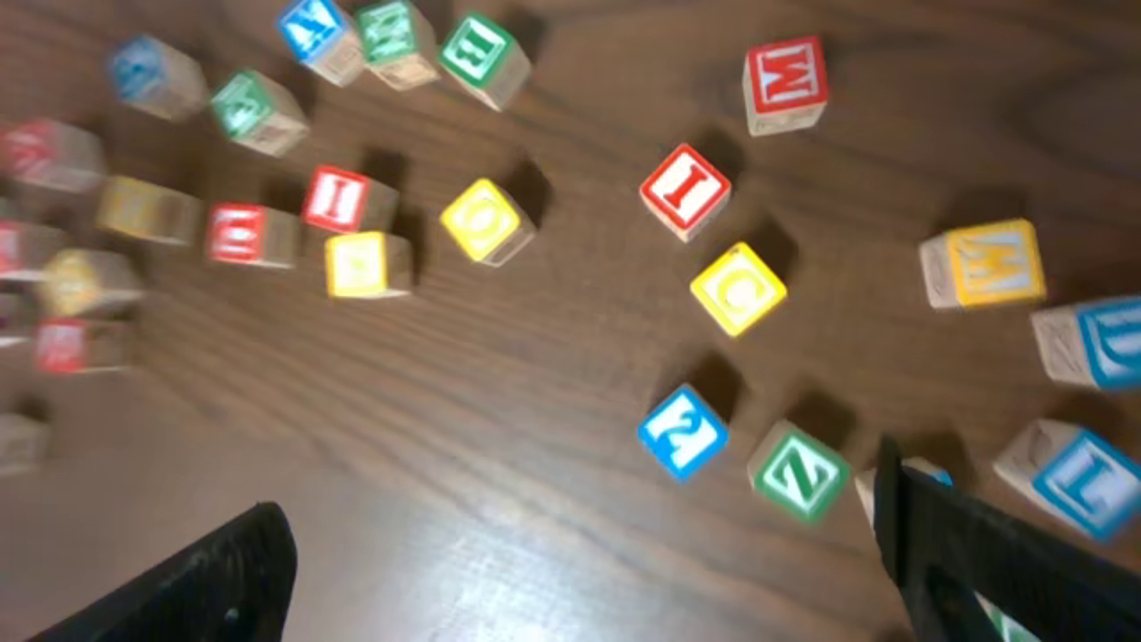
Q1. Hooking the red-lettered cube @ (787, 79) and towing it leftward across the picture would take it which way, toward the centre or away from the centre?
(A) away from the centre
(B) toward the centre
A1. B

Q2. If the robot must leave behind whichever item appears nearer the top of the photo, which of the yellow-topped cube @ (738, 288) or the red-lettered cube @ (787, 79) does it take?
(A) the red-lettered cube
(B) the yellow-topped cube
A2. B

